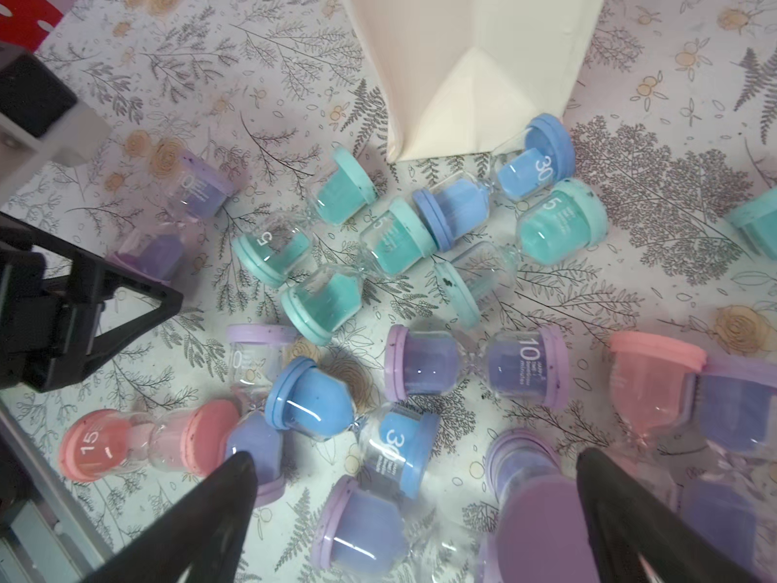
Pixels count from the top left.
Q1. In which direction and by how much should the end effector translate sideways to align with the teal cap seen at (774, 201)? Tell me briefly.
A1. 19.4 cm to the right or so.

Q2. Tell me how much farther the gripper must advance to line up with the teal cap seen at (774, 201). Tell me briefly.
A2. Estimated 11.6 cm.

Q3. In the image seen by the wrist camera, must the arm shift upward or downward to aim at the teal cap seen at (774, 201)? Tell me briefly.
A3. It has to go up to point at the teal cap seen at (774, 201).

